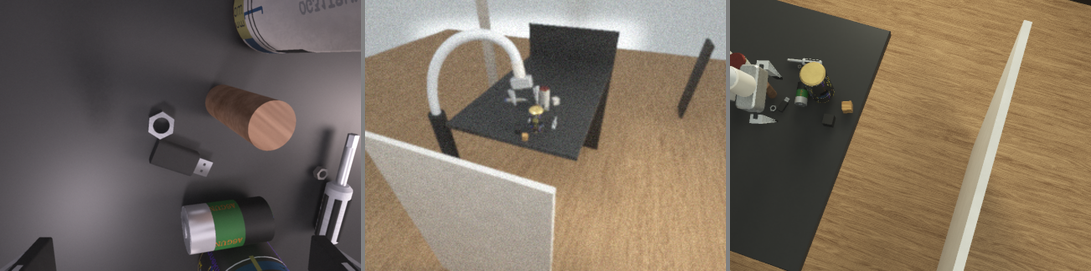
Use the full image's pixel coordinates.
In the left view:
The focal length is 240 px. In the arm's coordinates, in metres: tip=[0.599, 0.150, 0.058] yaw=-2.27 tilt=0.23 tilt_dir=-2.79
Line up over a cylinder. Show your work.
Cylinder: pixel (253, 116)
Going straight down, the gripper lands at: (159, 170)
Offset right in the image ≈ 0.035 m
Offset up in the image ≈ 0.053 m
Image right, in the arm's axes = (cos(yaw), sin(yaw)) = (cos(-2.27), sin(-2.27)) = (-0.644, -0.765)
Image up, in the arm's axes = (-sin(yaw), cos(yaw)) = (0.765, -0.644)
Move = offset right * image right + offset up * image up = 0.035 * (-0.644, -0.765) + 0.053 * (0.765, -0.644) = (0.018, -0.061) m
Target = tip + move = (0.599, 0.150) + (0.018, -0.061) = (0.617, 0.089) m
Length of the move = sqrt(0.018^2 + (-0.061)^2) = 0.064 m
Already lined up (within 0.02 m)? 0.064 >= 0.02, so no
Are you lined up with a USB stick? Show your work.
USB stick: pixel (179, 158)
Going straight down, the gripper lands at: (159, 170)
Offset right in the image ≈ 0.013 m
Offset up in the image ≈ 0.012 m
Image right, in the arm's axes = (cos(yaw), sin(yaw)) = (cos(-2.27), sin(-2.27)) = (-0.644, -0.765)
Image up, in the arm's axes = (-sin(yaw), cos(yaw)) = (0.765, -0.644)
Move = offset right * image right + offset up * image up = 0.013 * (-0.644, -0.765) + 0.012 * (0.765, -0.644) = (0.001, -0.018) m
Target = tip + move = (0.599, 0.150) + (0.001, -0.018) = (0.600, 0.132) m
Length of the move = sqrt(0.001^2 + (-0.018)^2) = 0.018 m
Lined up (within 0.02 m)? 0.018 < 0.02, so yes
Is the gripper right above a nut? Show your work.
Nut: pixel (160, 132)
Going straight down, the gripper lands at: (159, 170)
Offset right in the image ≈ 0.001 m
Offset up in the image ≈ 0.030 m
Image right, in the arm's axes = (cos(yaw), sin(yaw)) = (cos(-2.27), sin(-2.27)) = (-0.644, -0.765)
Image up, in the arm's axes = (-sin(yaw), cos(yaw)) = (0.765, -0.644)
Move = offset right * image right + offset up * image up = 0.001 * (-0.644, -0.765) + 0.030 * (0.765, -0.644) = (0.022, -0.020) m
Target = tip + move = (0.599, 0.150) + (0.022, -0.020) = (0.621, 0.130) m
Length of the move = sqrt(0.022^2 + (-0.020)^2) = 0.030 m
Lined up (within 0.02 m)? 0.030 >= 0.02, so no
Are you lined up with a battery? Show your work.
Battery: pixel (226, 224)
Going straight down, the gripper lands at: (159, 170)
Offset right in the image ≈ 0.041 m
Offset up in the image ≈ -0.031 m
Image right, in the arm's axes = (cos(yaw), sin(yaw)) = (cos(-2.27), sin(-2.27)) = (-0.644, -0.765)
Image up, in the arm's axes = (-sin(yaw), cos(yaw)) = (0.765, -0.644)
Move = offset right * image right + offset up * image up = 0.041 * (-0.644, -0.765) + (-0.031) * (0.765, -0.644) = (-0.050, -0.011) m
Target = tip + move = (0.599, 0.150) + (-0.050, -0.011) = (0.549, 0.139) m
Length of the move = sqrt((-0.050)^2 + (-0.011)^2) = 0.051 m
Lined up (within 0.02 m)? 0.051 >= 0.02, so no
